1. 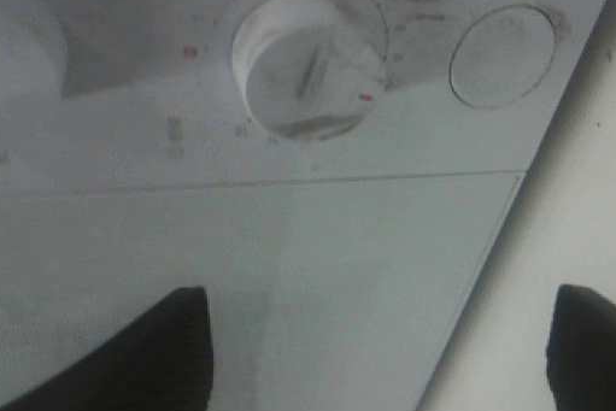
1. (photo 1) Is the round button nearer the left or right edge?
Right
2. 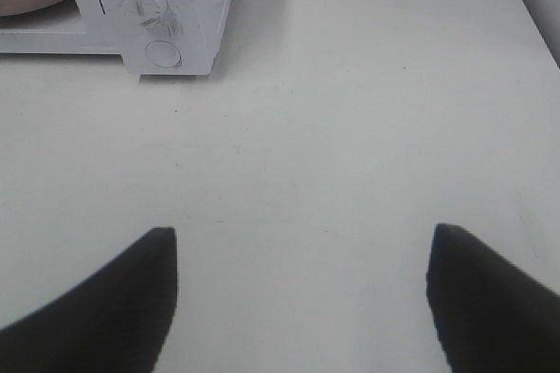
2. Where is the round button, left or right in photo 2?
Left
